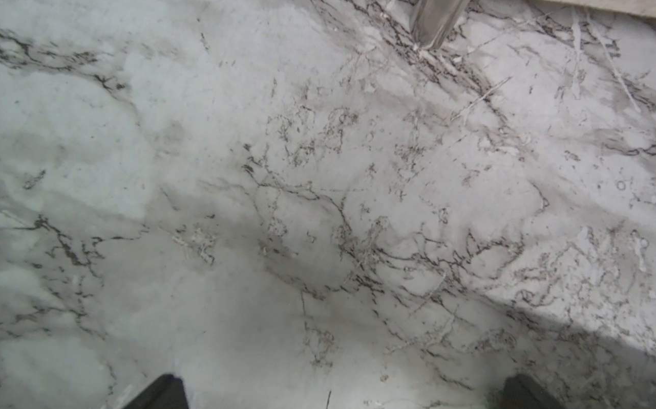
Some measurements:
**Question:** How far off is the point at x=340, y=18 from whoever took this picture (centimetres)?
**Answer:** 17.9 cm or so.

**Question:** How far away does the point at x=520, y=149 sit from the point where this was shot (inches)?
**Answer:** I'd say 7.0 in.

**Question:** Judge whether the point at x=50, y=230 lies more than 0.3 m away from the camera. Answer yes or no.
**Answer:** No

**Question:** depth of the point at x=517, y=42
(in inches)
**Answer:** It's roughly 7.4 in from the lens.

